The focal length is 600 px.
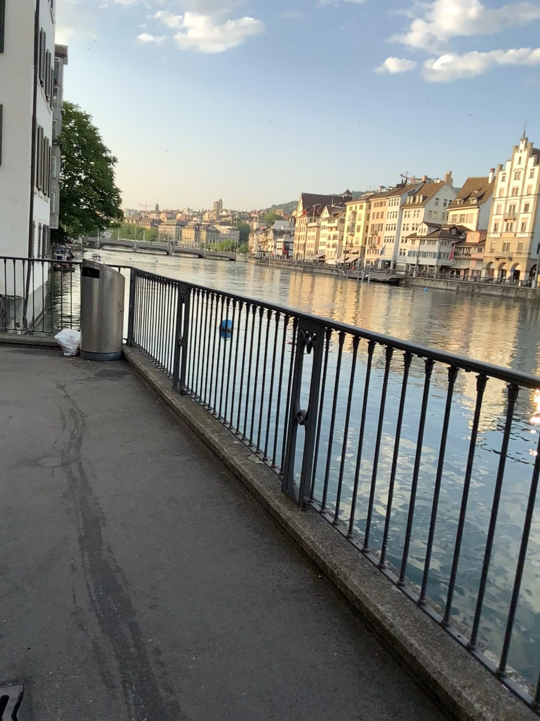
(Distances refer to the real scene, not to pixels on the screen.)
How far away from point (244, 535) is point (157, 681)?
1103mm

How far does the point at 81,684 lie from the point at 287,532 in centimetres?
129

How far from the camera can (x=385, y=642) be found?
2256mm

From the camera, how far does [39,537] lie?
286 cm

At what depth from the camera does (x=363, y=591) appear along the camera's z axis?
238cm

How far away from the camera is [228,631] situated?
229cm

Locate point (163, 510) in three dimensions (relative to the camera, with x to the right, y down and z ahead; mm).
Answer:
(-591, 827, 3275)

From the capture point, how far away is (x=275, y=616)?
94.3 inches

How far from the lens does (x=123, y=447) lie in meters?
4.18

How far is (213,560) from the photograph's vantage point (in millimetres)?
2789

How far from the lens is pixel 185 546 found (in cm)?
290

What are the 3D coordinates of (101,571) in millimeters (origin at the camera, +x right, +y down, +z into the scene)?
(-743, 932, 2619)

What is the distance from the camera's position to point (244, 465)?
364cm

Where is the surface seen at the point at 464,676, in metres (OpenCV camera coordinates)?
(0.62, 1.03, 1.94)

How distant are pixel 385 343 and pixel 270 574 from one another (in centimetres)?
117
